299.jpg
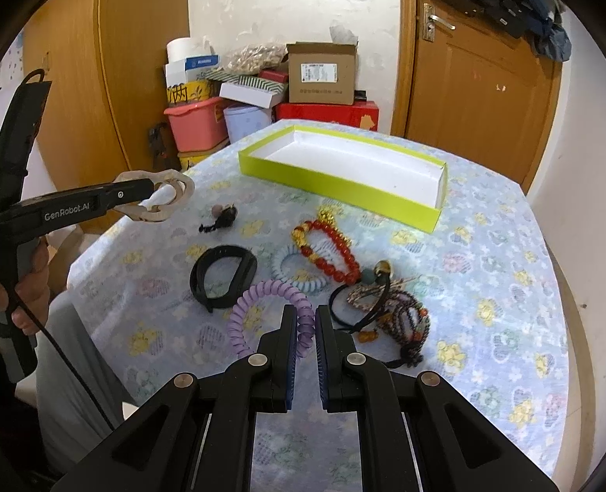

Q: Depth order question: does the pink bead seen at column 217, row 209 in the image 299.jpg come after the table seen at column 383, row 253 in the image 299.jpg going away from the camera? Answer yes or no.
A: Yes.
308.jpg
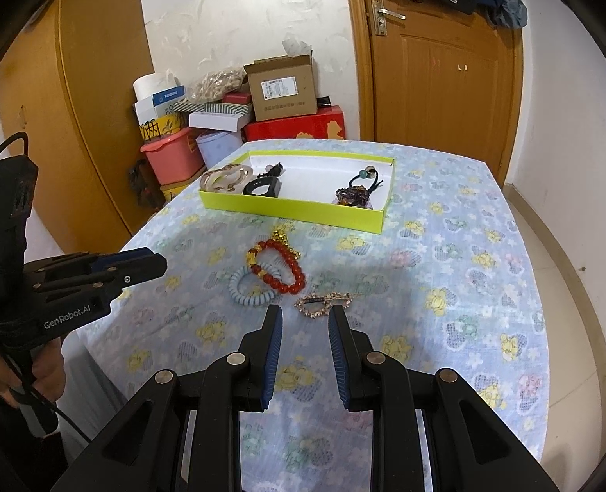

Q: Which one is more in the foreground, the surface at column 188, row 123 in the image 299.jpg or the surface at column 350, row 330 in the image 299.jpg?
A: The surface at column 350, row 330 in the image 299.jpg, it seems.
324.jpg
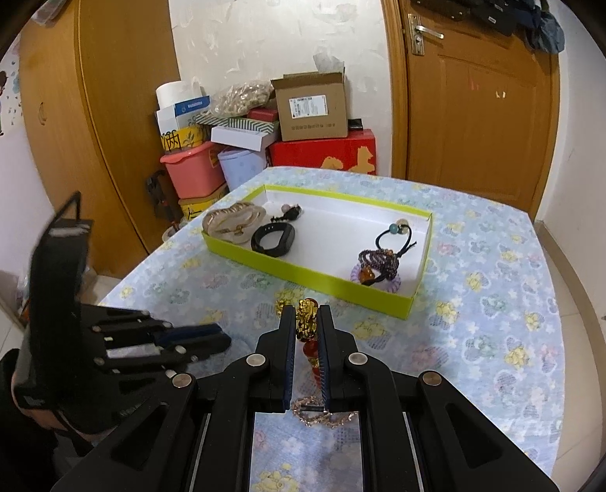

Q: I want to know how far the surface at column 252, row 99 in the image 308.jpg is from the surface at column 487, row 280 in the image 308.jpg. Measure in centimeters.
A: Close to 93.2 centimetres.
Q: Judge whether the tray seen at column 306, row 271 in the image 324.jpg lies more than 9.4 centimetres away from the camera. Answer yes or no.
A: Yes.
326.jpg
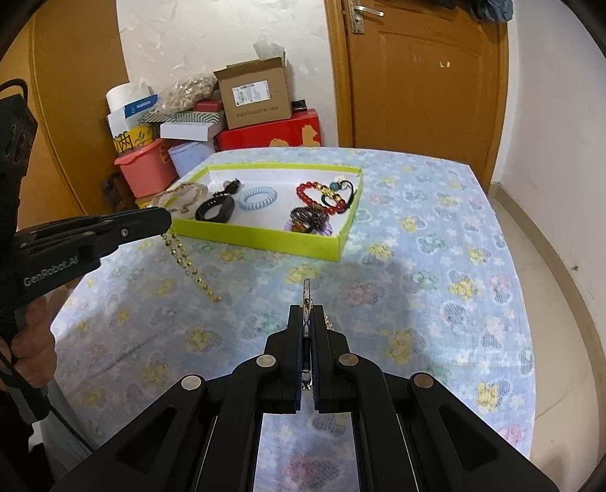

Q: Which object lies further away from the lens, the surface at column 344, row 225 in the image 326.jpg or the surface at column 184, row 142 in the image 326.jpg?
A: My answer is the surface at column 184, row 142 in the image 326.jpg.
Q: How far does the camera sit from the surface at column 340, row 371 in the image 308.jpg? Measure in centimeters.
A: 7.8 centimetres or so.
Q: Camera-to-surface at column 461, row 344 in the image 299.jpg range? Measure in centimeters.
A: The surface at column 461, row 344 in the image 299.jpg sits about 14.9 centimetres away.
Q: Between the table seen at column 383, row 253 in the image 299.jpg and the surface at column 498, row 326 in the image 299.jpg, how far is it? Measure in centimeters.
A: ~13.7 centimetres
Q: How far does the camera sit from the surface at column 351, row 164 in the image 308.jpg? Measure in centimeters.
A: Roughly 37.7 centimetres from the viewpoint.
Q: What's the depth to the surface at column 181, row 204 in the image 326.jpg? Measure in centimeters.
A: That's 32.4 centimetres.
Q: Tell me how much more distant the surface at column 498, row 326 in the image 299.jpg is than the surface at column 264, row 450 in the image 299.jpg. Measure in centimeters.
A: The surface at column 498, row 326 in the image 299.jpg sits 4.9 centimetres further back.
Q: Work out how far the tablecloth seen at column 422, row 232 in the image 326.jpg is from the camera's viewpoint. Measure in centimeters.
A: The camera is 25.5 centimetres from the tablecloth seen at column 422, row 232 in the image 326.jpg.
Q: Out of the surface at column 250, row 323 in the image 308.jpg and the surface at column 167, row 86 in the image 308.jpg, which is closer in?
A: The surface at column 250, row 323 in the image 308.jpg.
